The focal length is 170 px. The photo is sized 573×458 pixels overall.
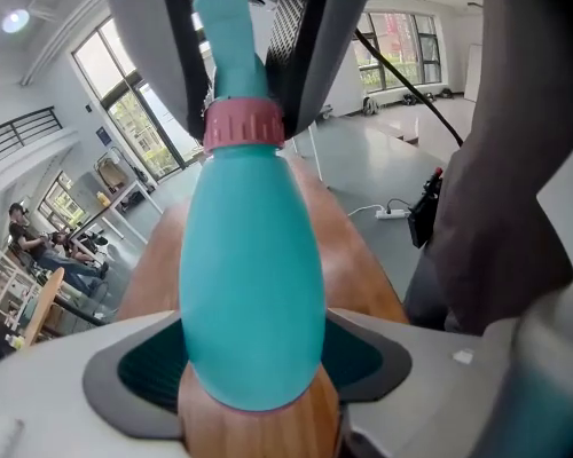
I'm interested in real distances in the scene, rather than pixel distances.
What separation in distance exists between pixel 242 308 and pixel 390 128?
11.102ft

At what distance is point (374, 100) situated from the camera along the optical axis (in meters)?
3.153

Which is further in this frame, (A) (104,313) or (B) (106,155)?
(B) (106,155)

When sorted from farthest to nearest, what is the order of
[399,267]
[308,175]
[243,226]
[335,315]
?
[399,267] > [308,175] > [335,315] > [243,226]

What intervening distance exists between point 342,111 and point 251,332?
4515 mm

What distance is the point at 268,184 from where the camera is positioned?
7.2 cm

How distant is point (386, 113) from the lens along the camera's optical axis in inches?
118.57

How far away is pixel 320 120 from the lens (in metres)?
3.452

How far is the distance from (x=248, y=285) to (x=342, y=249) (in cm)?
24.9

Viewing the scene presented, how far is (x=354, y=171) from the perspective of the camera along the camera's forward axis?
1.862 meters

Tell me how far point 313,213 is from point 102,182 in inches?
220.04

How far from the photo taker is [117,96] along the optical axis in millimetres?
2184

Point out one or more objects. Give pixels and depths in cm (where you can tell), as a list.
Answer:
- ribbed pink collar [243,125]
- teal plastic spray bottle [252,283]: 6.6 cm

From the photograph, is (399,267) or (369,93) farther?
(369,93)

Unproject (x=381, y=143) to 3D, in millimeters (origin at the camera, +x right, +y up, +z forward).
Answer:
(1329, 1145, 2159)

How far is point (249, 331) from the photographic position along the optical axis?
67 mm

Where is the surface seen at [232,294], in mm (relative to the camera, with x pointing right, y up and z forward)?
(-21, -27, 65)

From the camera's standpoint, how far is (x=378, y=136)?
2.318 m
